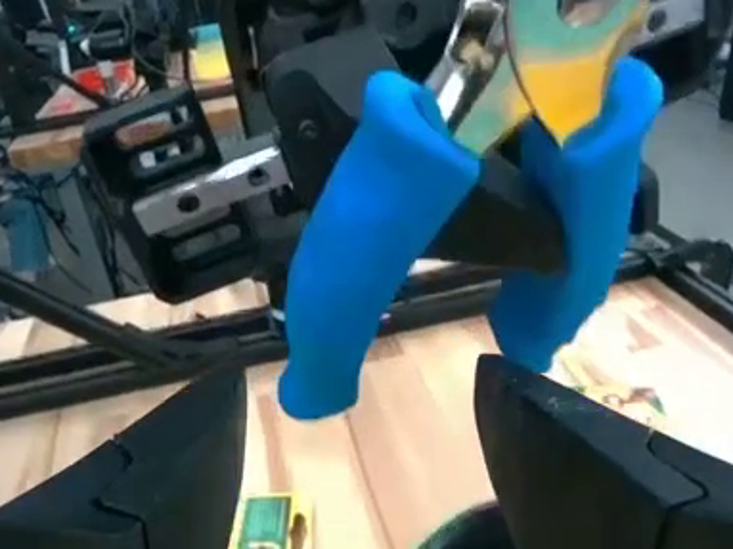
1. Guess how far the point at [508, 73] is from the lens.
roughly 9.0 centimetres
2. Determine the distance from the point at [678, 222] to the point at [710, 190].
roughly 34.7 centimetres
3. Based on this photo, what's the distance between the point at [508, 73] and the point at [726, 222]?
roughly 270.8 centimetres
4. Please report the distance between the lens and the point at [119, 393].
roughly 56.0 centimetres
